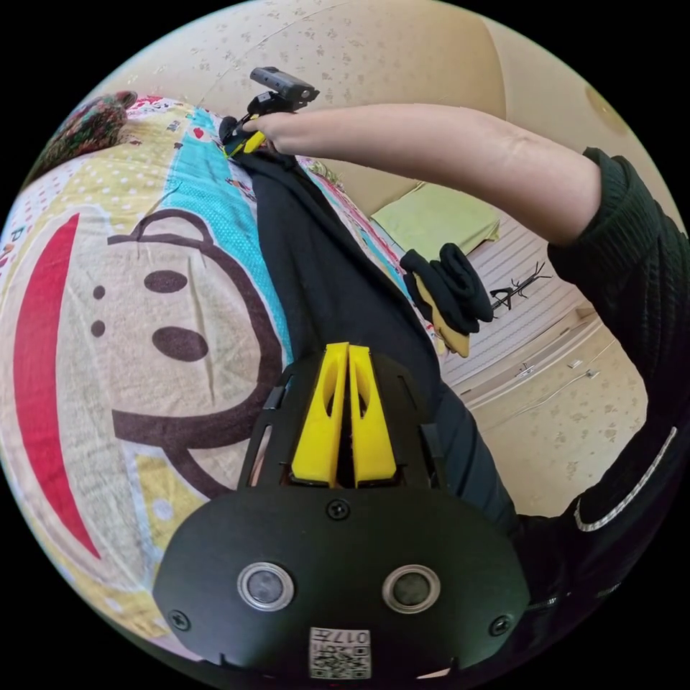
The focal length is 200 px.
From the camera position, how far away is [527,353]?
1.725m

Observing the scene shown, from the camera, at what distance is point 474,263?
2064 mm

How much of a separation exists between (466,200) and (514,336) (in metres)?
1.686

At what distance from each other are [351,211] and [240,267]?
112.0 cm

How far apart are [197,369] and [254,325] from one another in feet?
0.152

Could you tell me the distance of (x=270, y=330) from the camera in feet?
0.407

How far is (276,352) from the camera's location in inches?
4.64

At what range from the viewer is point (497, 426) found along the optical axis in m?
1.128

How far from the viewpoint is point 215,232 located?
0.130 metres

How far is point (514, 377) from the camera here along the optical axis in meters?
1.524

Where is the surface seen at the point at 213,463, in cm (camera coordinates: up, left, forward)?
(-4.4, 5.3, 6.2)

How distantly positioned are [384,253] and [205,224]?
0.876 meters

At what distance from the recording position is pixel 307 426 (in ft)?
0.245

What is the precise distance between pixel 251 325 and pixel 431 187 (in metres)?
2.662

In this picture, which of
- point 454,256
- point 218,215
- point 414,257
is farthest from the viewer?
point 414,257

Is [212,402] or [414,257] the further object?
[414,257]

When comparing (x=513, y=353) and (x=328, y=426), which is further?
(x=513, y=353)

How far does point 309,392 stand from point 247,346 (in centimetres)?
4.6

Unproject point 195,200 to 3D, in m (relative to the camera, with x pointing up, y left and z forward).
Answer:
(0.145, 0.147, 0.128)

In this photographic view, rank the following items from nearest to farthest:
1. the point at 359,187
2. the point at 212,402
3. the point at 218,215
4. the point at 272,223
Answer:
the point at 212,402, the point at 218,215, the point at 272,223, the point at 359,187

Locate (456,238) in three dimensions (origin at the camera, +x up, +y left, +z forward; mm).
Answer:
(1216, -1158, 1794)

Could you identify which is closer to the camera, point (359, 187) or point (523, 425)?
point (523, 425)

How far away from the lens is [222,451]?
67mm
